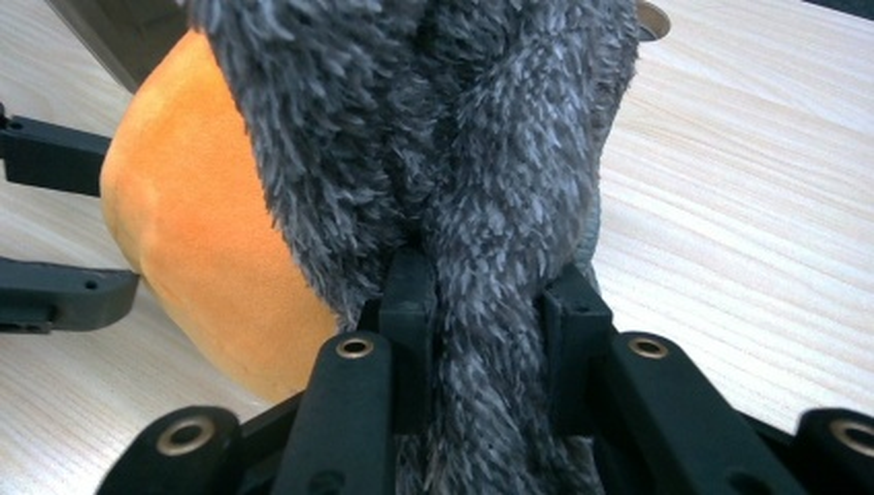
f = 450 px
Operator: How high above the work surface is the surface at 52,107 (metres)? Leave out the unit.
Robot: 0.000
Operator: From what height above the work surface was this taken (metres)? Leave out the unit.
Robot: 0.188
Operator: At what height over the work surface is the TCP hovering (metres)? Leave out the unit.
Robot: 0.087
